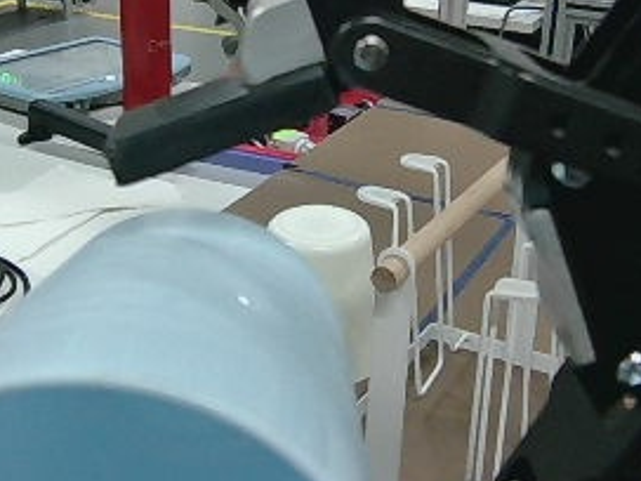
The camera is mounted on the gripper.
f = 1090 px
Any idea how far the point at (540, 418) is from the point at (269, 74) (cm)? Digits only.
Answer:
9.2
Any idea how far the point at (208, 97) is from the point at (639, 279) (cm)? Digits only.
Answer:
7.9
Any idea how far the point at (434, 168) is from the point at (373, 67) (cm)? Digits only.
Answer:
53.6
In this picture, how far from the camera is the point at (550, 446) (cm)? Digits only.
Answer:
21.0
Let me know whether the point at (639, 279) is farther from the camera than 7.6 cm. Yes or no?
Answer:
yes
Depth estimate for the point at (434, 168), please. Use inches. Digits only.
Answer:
27.5
